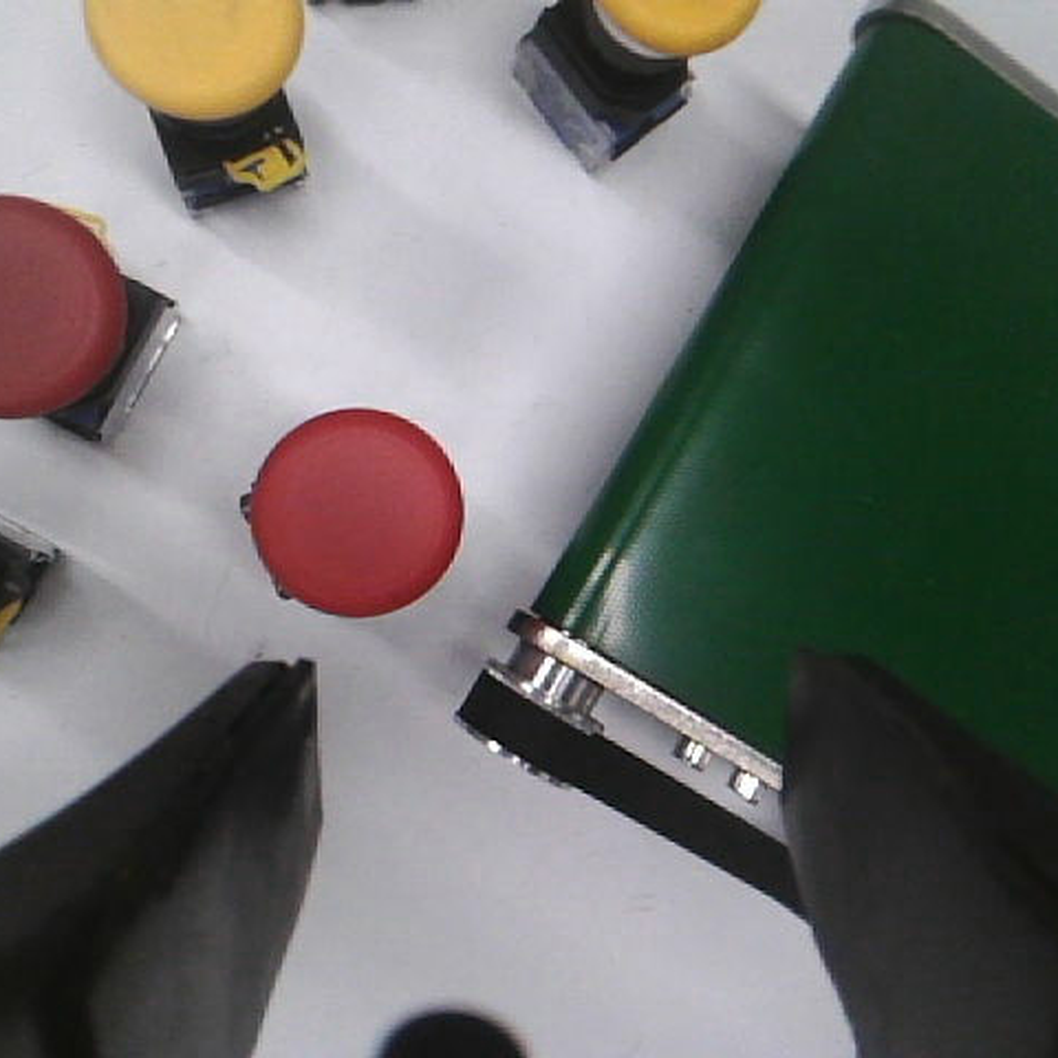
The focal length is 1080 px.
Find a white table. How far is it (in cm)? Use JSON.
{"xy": [483, 243], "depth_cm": 28.0}
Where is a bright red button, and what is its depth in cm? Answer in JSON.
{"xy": [358, 508], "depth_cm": 19.6}
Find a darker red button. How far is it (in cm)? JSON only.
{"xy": [5, 303], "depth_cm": 18.5}
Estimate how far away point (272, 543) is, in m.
0.194
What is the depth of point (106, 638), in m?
0.257
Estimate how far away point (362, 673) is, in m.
0.269
